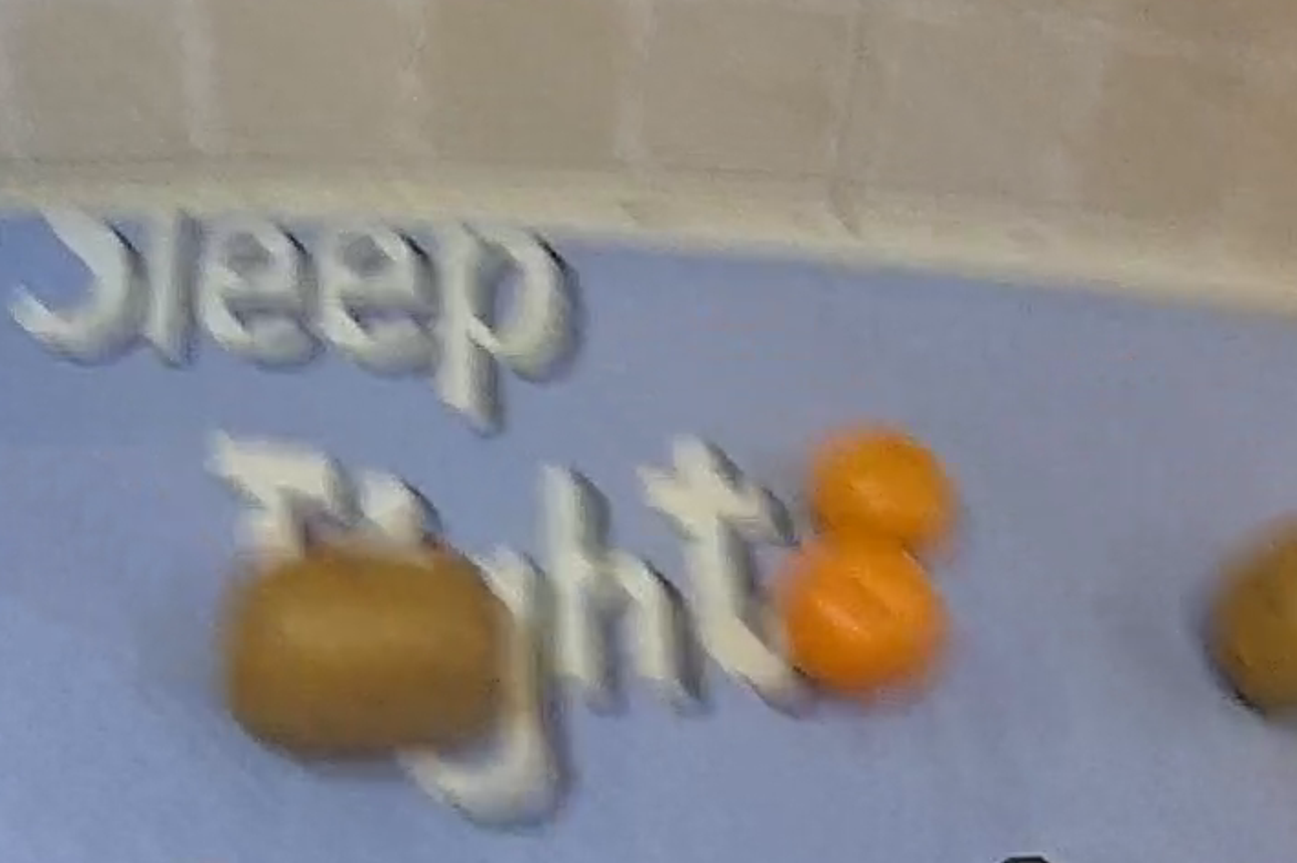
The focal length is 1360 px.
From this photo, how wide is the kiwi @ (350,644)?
6.0 centimeters
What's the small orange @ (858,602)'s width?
3.9 centimeters
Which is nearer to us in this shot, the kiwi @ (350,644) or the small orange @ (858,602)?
The kiwi
